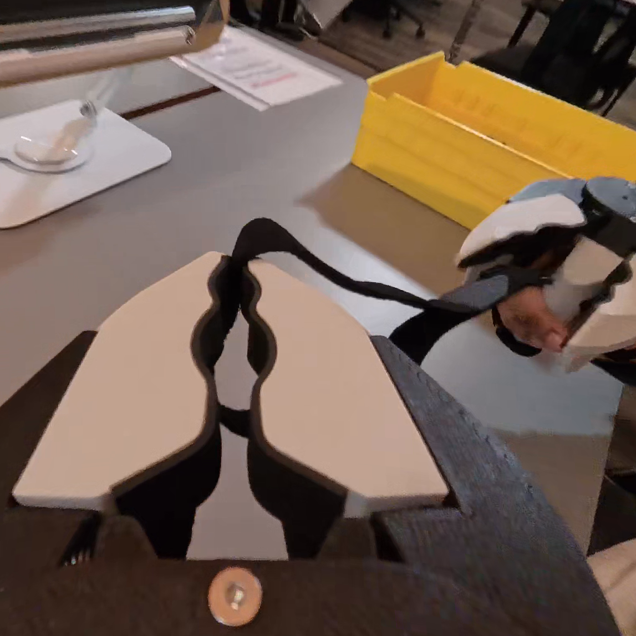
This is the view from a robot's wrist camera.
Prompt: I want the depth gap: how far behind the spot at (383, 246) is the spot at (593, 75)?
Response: 148.0 cm.

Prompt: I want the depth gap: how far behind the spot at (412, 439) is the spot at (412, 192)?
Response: 47.7 cm.

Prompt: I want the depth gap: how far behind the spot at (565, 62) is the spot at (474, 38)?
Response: 190.6 cm.

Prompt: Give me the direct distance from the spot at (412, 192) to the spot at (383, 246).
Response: 11.3 cm.

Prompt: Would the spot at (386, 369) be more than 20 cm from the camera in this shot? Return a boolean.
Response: False

